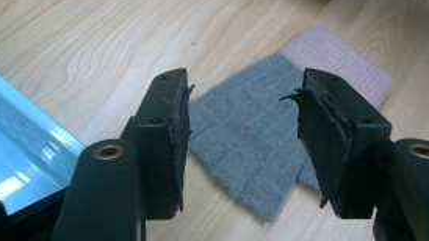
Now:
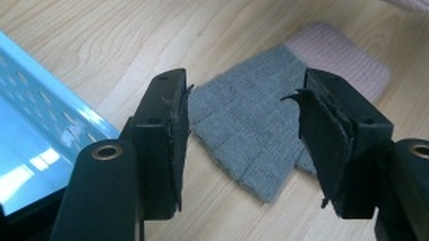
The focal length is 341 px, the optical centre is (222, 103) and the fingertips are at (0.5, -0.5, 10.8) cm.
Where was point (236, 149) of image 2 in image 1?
[234, 166]
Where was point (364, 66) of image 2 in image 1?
[364, 72]
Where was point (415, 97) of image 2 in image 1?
[417, 103]
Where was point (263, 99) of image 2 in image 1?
[261, 111]
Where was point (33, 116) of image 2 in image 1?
[18, 139]
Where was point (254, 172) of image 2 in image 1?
[254, 190]
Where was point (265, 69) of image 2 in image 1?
[262, 79]
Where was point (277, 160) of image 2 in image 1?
[278, 176]
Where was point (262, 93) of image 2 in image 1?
[260, 104]
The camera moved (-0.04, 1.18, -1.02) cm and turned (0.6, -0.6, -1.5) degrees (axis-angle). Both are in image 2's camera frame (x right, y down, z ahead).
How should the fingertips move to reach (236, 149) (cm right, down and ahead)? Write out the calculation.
Same point in image 1: (234, 166)
Lens distortion: small
With the camera's turn undone = (234, 166) rotated by (-0.6, 0.6, 1.5) degrees = (236, 170)
Parallax in y = 170 - 149 = 21 px
Pixels from centre = 170 - 103 = 67 px
Depth = (focal length * move down - pixels from centre * move ahead) / parallax = (341 * 1.18 - 67 * (-1.02)) / 21 = (402.38 - (-68.34)) / 21 = 470.72 / 21 = 22.4 cm
Right of the camera = (x - centre x) * depth / focal length = (236 - 222) * 22.4 / 341 = 0.9 cm
Down from the camera = (y - centre y) * depth / focal length = (149 - 103) * 22.4 / 341 = 3.0 cm
From the fingertips = (right, down, depth) - fingertips = (0.9, 3.0, 22.4) - (0.5, -0.5, 10.8) = (0.4, 3.5, 11.6) cm
Would closing now pinch that exact spot? no
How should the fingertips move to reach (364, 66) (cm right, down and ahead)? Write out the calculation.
Same point in image 1: (364, 72)
Lens distortion: small
With the camera's turn undone = (364, 72) rotated by (-0.6, 0.6, 1.5) degrees = (369, 79)
Parallax in y = 79 - 66 = 13 px
Pixels from centre = 79 - 103 = -24 px
Depth = (focal length * move down - pixels from centre * move ahead) / parallax = (341 * 1.18 - (-24) * (-1.02)) / 13 = (402.38 - 24.48) / 13 = 377.9 / 13 = 29.1 cm
Right of the camera = (x - centre x) * depth / focal length = (364 - 222) * 29.1 / 341 = 12.1 cm
Down from the camera = (y - centre y) * depth / focal length = (66 - 103) * 29.1 / 341 = -3.2 cm
From the fingertips = (right, down, depth) - fingertips = (12.1, -3.2, 29.1) - (0.5, -0.5, 10.8) = (11.6, -2.7, 18.3) cm
Would closing now pinch that exact spot? no
